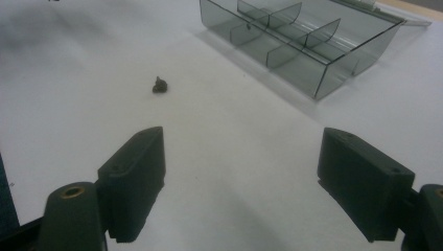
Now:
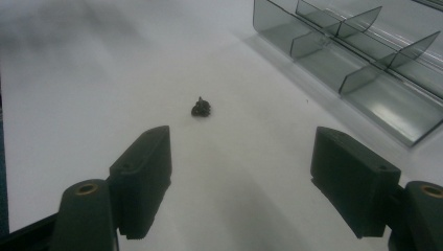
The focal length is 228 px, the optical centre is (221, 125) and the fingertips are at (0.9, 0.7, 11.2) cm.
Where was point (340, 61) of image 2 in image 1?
[268, 44]
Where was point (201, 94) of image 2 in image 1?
[160, 75]
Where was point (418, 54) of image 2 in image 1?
[329, 37]
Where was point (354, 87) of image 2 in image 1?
[279, 62]
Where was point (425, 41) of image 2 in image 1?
[331, 26]
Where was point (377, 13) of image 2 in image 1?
[299, 7]
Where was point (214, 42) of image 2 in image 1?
[171, 37]
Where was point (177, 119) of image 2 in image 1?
[141, 98]
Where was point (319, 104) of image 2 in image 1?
[253, 76]
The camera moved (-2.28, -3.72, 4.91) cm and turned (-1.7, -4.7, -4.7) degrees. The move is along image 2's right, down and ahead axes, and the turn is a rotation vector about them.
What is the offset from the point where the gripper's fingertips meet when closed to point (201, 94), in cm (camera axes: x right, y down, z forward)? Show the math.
Match in image 1: (160, 75)
Lens distortion: small
Corrected for the turn = (160, 75) rotated by (1.7, 4.7, 4.7) degrees = (184, 65)
Parallax in y = 65 - 94 = -29 px
Pixels from centre = 65 - 125 = -60 px
Depth = (focal length * move down - pixels from centre * move ahead) / parallax = (228 * (-3.72) - (-60) * 4.91) / (-29) = (-848.16 - (-294.6)) / (-29) = -553.56 / (-29) = 19.1 cm
Right of the camera = (x - centre x) * depth / focal length = (201 - 221) * 19.1 / 228 = -1.7 cm
Down from the camera = (y - centre y) * depth / focal length = (94 - 125) * 19.1 / 228 = -2.6 cm
From the fingertips = (right, down, depth) - fingertips = (-1.7, -2.6, 19.1) - (0.9, 0.7, 11.2) = (-2.6, -3.3, 7.9) cm
Would the fingertips close on that exact spot? no
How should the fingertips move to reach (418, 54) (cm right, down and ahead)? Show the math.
Match in image 1: (329, 37)
Lens distortion: small
Corrected for the turn = (329, 37) rotated by (1.7, 4.7, 4.7) degrees = (362, 35)
Parallax in x = 362 - 418 = -56 px
Pixels from centre = 362 - 221 = 141 px
Depth = (focal length * move right - pixels from centre * move ahead) / parallax = (228 * (-2.28) - 141 * 4.91) / (-56) = (-519.84 - 692.31) / (-56) = -1212.15 / (-56) = 21.6 cm
Right of the camera ~ 18.9 cm
Down from the camera ~ -6.7 cm
From the fingertips = (right, down, depth) - fingertips = (18.9, -6.7, 21.6) - (0.9, 0.7, 11.2) = (18.0, -7.4, 10.4) cm
Would the fingertips close on that exact spot? no
